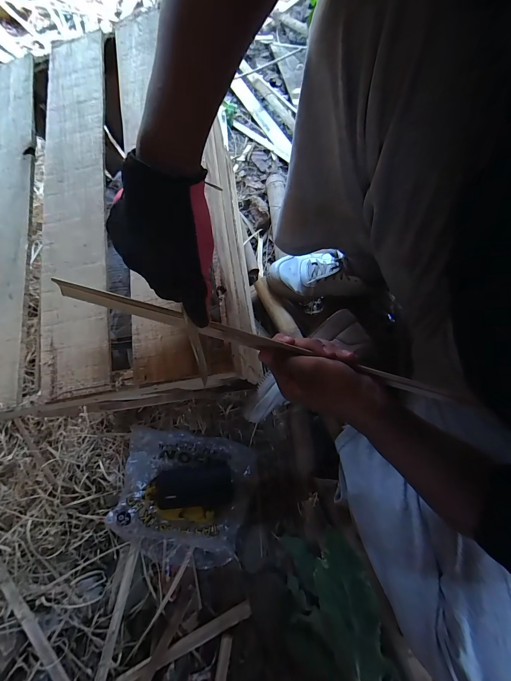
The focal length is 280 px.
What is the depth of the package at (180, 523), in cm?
62.4
